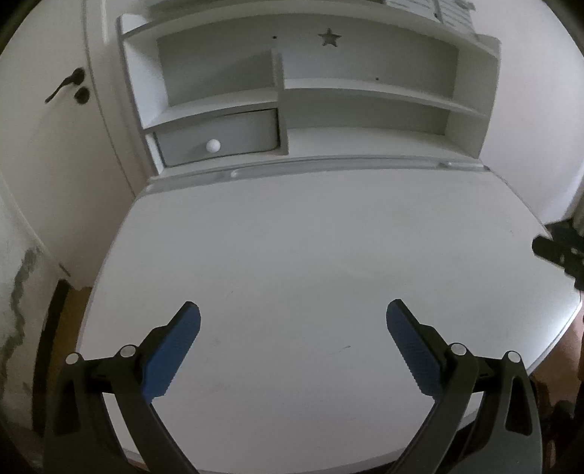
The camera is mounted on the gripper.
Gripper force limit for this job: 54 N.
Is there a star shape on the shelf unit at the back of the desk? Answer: Yes, there is a star on the back panel of the shelf unit.
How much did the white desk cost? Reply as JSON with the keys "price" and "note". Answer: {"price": null, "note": "The photo can't show what the desk cost."}
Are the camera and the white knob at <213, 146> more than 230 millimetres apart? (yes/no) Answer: Yes
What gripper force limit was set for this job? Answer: 54 N
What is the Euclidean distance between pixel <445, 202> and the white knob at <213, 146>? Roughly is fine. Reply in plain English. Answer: Around 417 millimetres.
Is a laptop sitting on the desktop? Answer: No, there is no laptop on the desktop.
